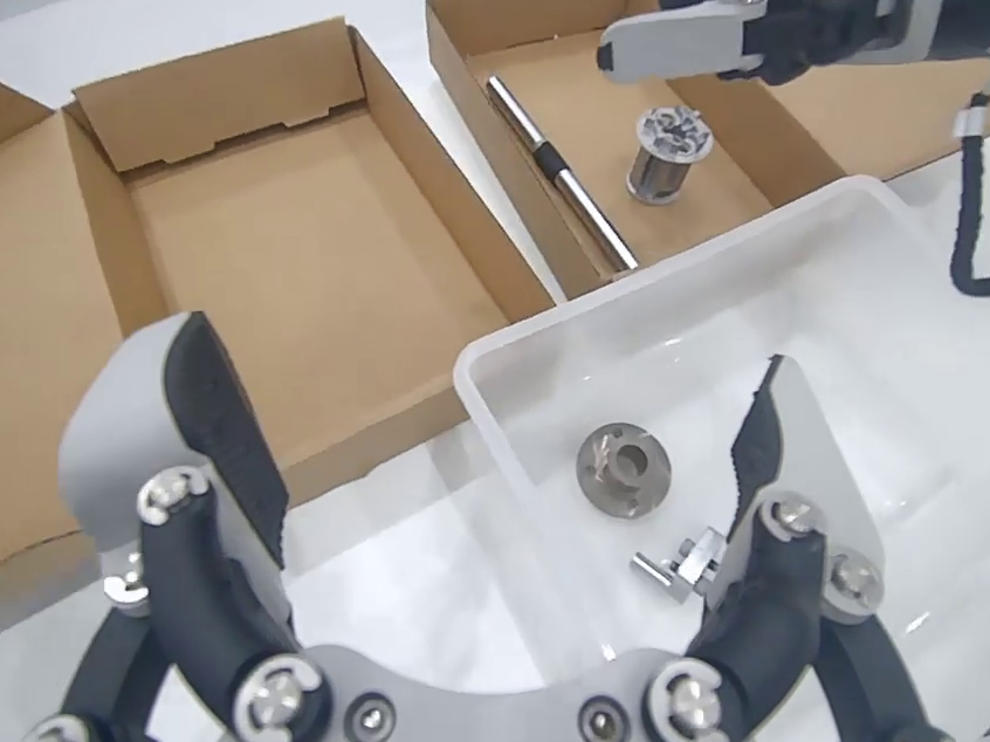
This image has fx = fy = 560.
The long steel rod and the round flanged grey metal hub: which of them is farther from the lens?
(1) the round flanged grey metal hub
(2) the long steel rod
(2) the long steel rod
Width of the round flanged grey metal hub please.
(1) 2in
(2) 4in
(1) 2in
Estimate depth: the stubby toothed metal cylinder.
(1) 15in
(2) 27in
(1) 15in
How far does the small shiny metal bracket lie from the point of view of this shot?
(1) 22in
(2) 12in
(2) 12in
If you measured straight from the long steel rod @ x=557, y=170 to the white tabletop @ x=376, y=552 with a ruler, what would you get?
(1) 43in
(2) 23in
(3) 12in
(3) 12in
